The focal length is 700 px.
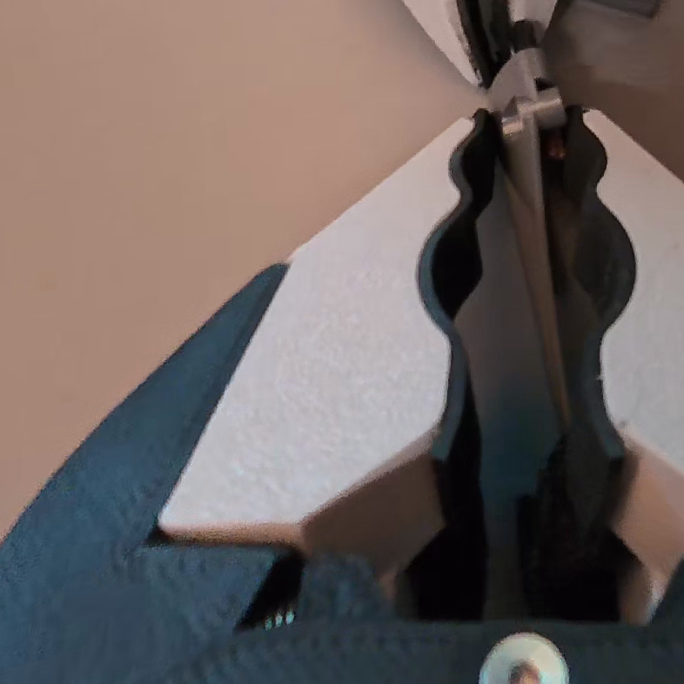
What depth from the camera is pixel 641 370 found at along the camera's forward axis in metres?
0.074

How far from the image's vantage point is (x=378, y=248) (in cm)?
9.8

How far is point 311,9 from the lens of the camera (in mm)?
158

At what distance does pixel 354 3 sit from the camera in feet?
0.510

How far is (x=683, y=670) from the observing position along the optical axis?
0.051 metres
